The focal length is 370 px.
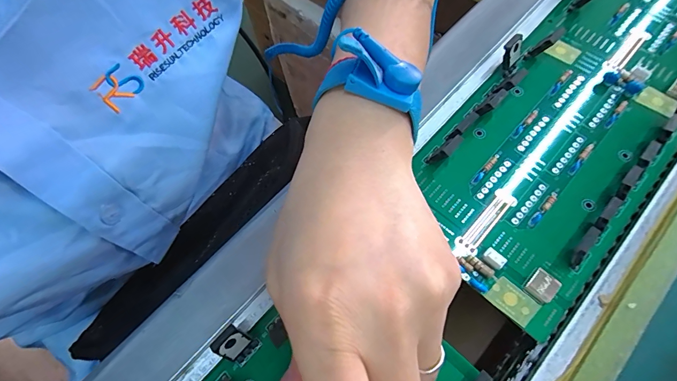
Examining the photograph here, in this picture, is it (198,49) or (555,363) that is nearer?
(555,363)

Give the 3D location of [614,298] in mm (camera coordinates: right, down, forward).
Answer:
(146, 57, 195)

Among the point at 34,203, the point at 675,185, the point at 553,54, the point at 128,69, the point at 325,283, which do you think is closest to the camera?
the point at 325,283

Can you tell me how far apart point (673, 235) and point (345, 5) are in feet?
0.760

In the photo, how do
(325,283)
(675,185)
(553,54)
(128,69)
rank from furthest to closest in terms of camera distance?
(553,54)
(675,185)
(128,69)
(325,283)

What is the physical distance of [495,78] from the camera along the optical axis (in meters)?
0.273

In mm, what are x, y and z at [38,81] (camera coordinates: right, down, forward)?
(-142, -52, 174)

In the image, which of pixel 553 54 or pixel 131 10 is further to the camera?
pixel 553 54

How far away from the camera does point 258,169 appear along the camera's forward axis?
1.147 ft

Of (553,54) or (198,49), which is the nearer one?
(198,49)

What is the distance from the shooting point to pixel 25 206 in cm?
17.9

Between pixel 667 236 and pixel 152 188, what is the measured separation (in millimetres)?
296

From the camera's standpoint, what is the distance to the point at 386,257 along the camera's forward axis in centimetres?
12.8

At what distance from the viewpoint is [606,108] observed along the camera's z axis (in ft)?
0.841

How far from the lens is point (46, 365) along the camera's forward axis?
611mm

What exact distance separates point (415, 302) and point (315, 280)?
0.034m

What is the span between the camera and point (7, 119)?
163mm

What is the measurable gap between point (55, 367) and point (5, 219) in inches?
24.07

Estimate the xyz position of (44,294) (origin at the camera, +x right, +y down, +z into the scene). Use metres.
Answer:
(-0.163, 0.057, 0.205)

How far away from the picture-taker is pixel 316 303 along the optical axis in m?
0.116

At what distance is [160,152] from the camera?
0.218 metres

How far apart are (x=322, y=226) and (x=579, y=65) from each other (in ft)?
0.838

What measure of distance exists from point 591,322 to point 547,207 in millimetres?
67
